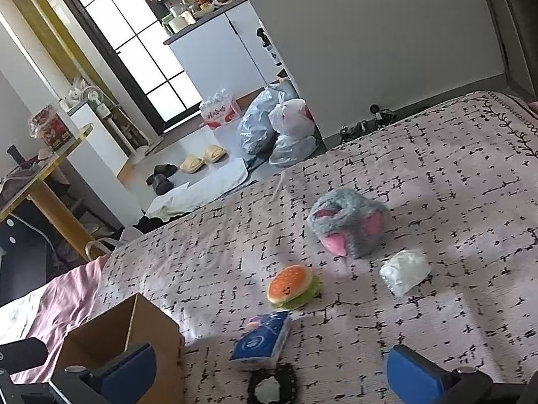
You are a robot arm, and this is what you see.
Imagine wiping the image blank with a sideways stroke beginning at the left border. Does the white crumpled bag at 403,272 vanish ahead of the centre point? no
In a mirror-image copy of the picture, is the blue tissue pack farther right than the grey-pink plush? yes
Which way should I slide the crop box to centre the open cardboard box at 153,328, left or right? left
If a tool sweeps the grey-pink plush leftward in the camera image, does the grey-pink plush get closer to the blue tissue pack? yes
